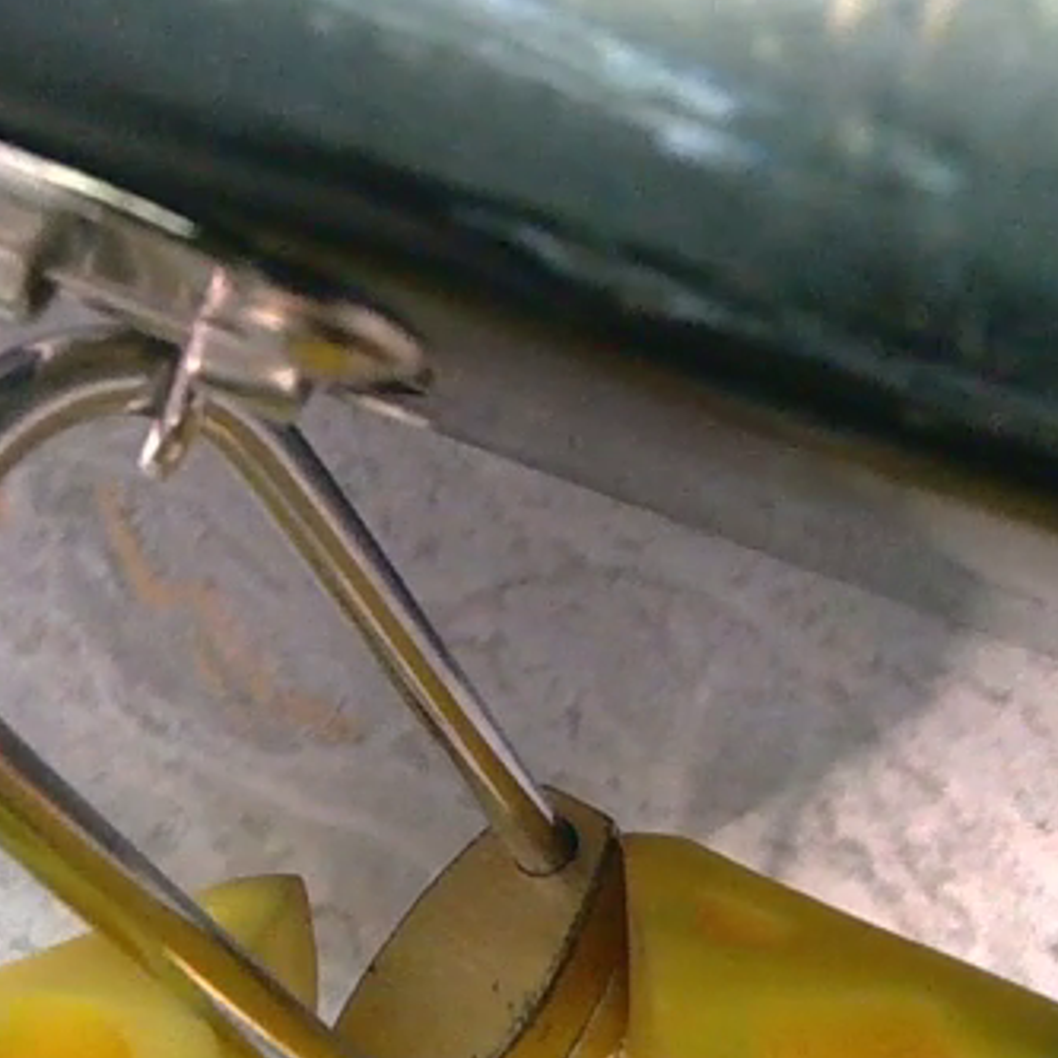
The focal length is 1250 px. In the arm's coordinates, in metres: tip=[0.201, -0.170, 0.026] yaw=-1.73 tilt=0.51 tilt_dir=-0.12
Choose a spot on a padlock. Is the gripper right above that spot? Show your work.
Padlock: pixel (497, 996)
Going straight down, the gripper lands at: (449, 941)
Offset right in the picture ≈ 0.003 m
Offset up in the picture ≈ -0.001 m
Picture right, in the arm's axes = (cos(yaw), sin(yaw)) = (cos(-1.73), sin(-1.73)) = (-0.159, -0.987)
Picture up, in the arm's axes = (-sin(yaw), cos(yaw)) = (0.987, -0.159)
Move = offset right · picture right + offset up · picture up = 0.003 · (-0.159, -0.987) + (-0.001) · (0.987, -0.159) = (-0.001, -0.003) m
Goal = tip + move = (0.201, -0.170) + (-0.001, -0.003) = (0.200, -0.173) m
Length of the move = √((-0.001)² + (-0.003)²) = 0.003 m
Lined up (within 0.02 m)? 0.003 < 0.02, so yes
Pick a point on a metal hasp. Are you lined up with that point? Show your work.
Metal hasp: pixel (84, 249)
Going straight down, the gripper lands at: (449, 941)
Offset right in the picture ≈ -0.015 m
Offset up in the picture ≈ 0.041 m
Picture right, in the arm's axes = (cos(yaw), sin(yaw)) = (cos(-1.73), sin(-1.73)) = (-0.159, -0.987)
Picture up, in the arm's axes = (-sin(yaw), cos(yaw)) = (0.987, -0.159)
Move = offset right · picture right + offset up · picture up = -0.015 · (-0.159, -0.987) + 0.041 · (0.987, -0.159) = (0.043, 0.008) m
Goal = tip + move = (0.201, -0.170) + (0.043, 0.008) = (0.244, -0.162) m
Length of the move = √(0.043² + 0.008²) = 0.044 m
Lined up (within 0.02 m)? 0.044 ≥ 0.02, so no
